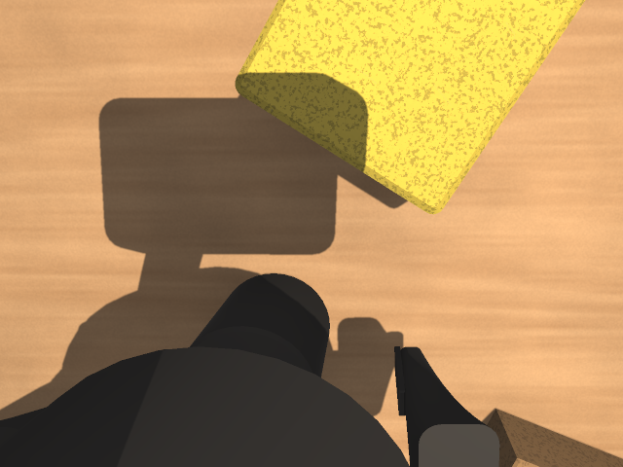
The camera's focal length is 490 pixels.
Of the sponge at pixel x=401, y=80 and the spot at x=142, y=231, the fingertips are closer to the spot at x=142, y=231.
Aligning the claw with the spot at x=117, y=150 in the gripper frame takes 5.4 centimetres left and 6.2 centimetres up.
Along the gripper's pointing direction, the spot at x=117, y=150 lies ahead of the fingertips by 1.4 centimetres.
